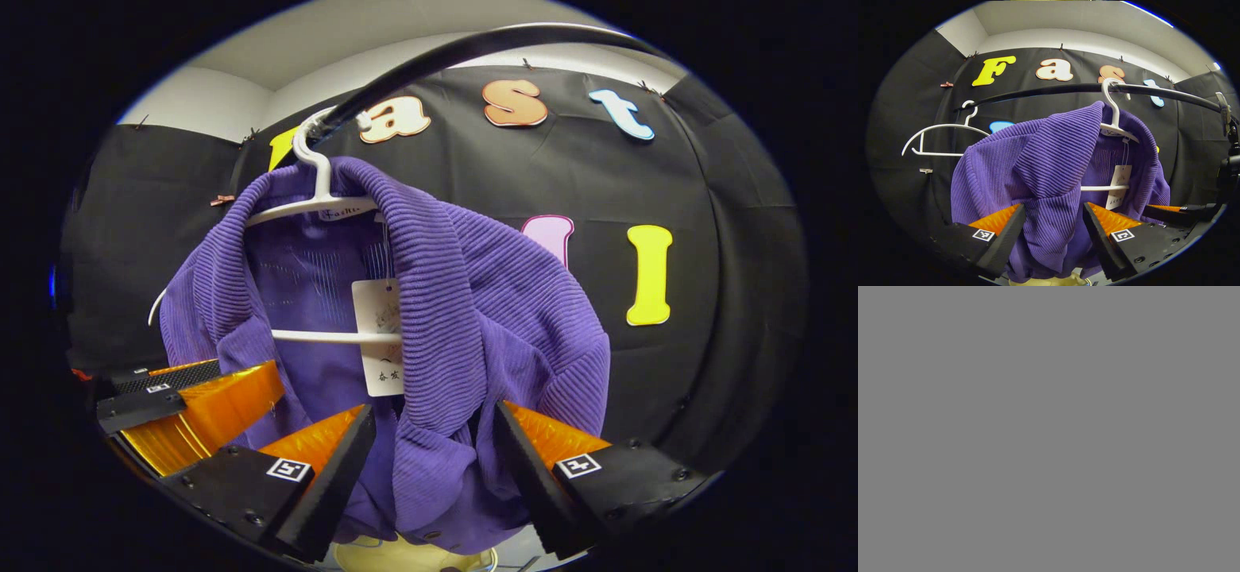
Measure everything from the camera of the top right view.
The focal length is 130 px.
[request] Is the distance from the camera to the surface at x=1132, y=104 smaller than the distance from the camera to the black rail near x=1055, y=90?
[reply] No
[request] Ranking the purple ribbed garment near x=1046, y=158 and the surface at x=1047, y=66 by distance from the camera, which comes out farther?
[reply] The surface at x=1047, y=66
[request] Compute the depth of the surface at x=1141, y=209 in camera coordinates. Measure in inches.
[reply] About 5.0in
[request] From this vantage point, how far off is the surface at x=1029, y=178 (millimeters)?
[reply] About 116mm
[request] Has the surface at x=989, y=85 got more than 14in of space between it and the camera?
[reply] Yes
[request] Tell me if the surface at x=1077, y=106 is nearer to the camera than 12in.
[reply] No
